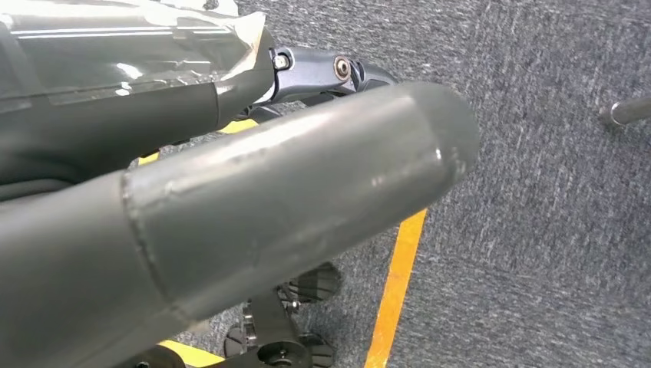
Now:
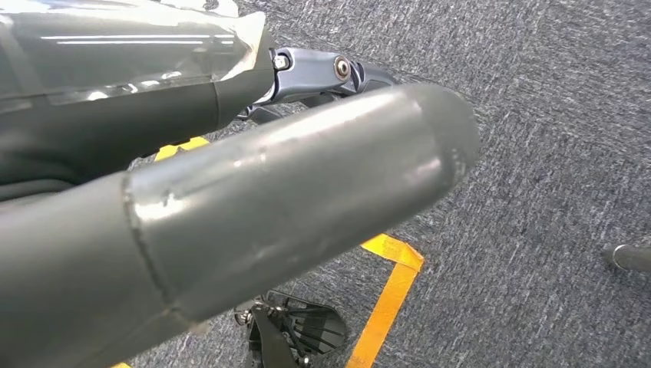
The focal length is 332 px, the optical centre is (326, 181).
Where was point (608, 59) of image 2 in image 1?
out of view
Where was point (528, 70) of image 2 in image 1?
out of view
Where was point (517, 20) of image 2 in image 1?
out of view
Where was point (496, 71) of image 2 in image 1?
out of view
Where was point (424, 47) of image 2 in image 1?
out of view
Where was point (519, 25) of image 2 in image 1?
out of view
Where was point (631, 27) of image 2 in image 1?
out of view
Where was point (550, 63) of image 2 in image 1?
out of view
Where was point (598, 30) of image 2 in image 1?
out of view
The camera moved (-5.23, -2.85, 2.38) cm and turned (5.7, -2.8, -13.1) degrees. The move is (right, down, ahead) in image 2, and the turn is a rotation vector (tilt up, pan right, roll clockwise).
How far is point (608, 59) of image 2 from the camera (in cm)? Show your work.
Match in image 1: out of view, so can't triangulate
Depth by eye ≈ 43.6 cm
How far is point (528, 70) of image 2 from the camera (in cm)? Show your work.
Match in image 1: out of view, so can't triangulate
Depth by eye ≈ 45.4 cm
